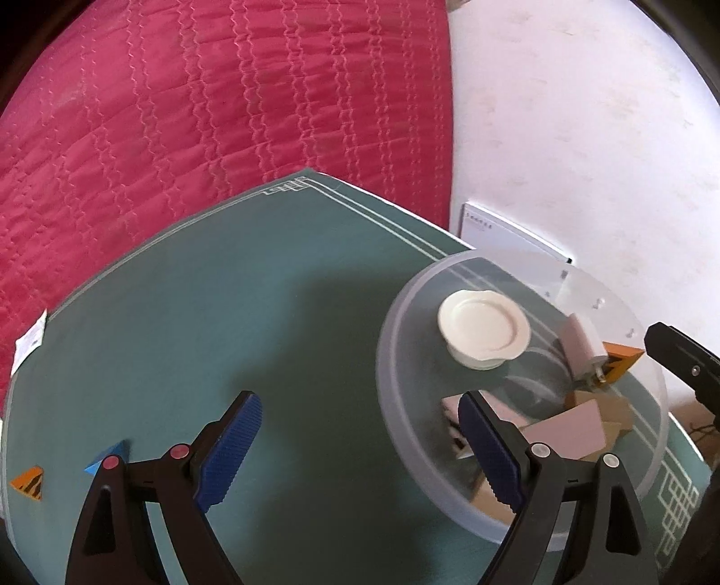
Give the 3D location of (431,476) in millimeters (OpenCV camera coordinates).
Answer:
(31, 71, 106)

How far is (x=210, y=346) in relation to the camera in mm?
208

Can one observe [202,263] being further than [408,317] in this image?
Yes

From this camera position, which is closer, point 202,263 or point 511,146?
point 202,263

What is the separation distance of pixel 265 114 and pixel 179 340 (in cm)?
45.9

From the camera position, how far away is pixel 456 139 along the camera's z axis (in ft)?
2.343

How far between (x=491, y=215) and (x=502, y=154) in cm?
20.5

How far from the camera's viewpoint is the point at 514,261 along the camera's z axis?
8.42 inches

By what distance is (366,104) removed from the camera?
0.503 metres

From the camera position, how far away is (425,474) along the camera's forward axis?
107 mm

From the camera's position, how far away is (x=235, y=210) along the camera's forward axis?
398 millimetres

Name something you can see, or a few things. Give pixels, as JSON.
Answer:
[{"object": "clear bowl", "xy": [396, 360]}]

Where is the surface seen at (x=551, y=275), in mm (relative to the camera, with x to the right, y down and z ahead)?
(172, -38, 209)

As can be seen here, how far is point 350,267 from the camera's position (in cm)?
26.5

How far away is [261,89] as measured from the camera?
0.370m

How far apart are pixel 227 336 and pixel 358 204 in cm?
25.0

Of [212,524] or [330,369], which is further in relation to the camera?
[330,369]

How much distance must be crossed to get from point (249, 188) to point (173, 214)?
164 mm
